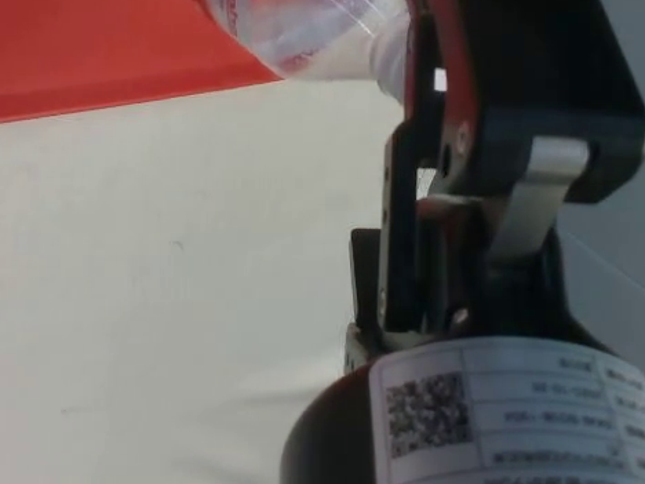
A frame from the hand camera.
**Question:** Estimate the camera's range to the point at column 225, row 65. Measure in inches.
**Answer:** around 20.6 in

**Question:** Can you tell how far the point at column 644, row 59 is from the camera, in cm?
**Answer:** around 114.5 cm

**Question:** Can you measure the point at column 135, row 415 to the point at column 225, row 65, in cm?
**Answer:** around 33.1 cm

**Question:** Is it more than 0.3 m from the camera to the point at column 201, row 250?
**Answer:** yes

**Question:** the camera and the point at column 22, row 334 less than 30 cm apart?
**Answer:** no

